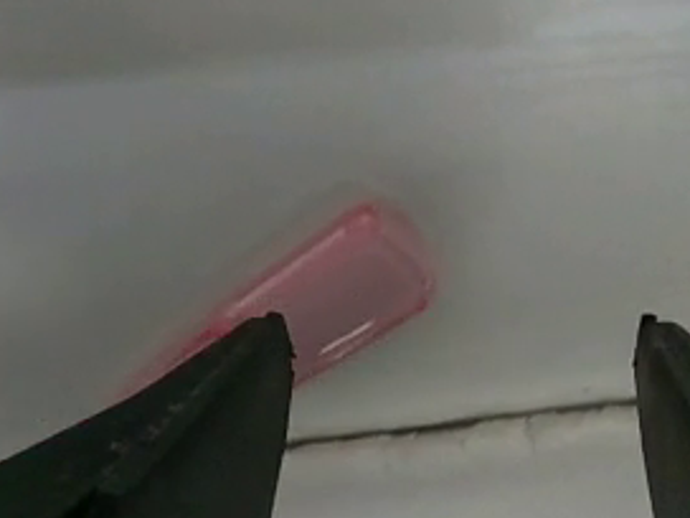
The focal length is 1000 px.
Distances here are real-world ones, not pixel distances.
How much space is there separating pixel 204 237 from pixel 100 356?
4.0cm

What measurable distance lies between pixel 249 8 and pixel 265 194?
1.56 inches

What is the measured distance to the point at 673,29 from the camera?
0.190 metres

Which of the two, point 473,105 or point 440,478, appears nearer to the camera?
point 473,105

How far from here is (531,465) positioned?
0.814ft

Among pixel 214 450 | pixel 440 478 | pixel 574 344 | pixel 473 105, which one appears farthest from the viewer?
pixel 440 478

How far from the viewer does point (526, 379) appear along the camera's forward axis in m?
0.236

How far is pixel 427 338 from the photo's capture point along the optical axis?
0.755 feet

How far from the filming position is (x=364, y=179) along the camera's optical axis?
0.685 feet

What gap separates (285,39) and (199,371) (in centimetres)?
9.0

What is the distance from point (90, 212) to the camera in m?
0.215

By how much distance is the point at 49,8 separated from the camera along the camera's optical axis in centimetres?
19.2

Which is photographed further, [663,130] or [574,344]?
[574,344]

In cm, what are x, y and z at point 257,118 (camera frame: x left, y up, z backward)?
(1.7, 2.8, -20.3)

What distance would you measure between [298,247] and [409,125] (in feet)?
0.120

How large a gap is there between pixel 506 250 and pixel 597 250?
2.1cm

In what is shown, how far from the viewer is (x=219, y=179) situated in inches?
8.26

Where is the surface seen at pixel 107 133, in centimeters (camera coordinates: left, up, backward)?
(4.6, 2.5, -20.5)

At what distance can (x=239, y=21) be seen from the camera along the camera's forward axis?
192 millimetres

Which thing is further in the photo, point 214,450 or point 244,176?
point 244,176

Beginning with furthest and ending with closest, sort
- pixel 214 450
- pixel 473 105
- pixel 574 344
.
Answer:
pixel 574 344
pixel 473 105
pixel 214 450

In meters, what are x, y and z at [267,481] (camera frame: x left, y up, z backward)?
(0.010, -0.030, -0.137)

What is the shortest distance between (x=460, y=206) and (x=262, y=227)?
0.042 m
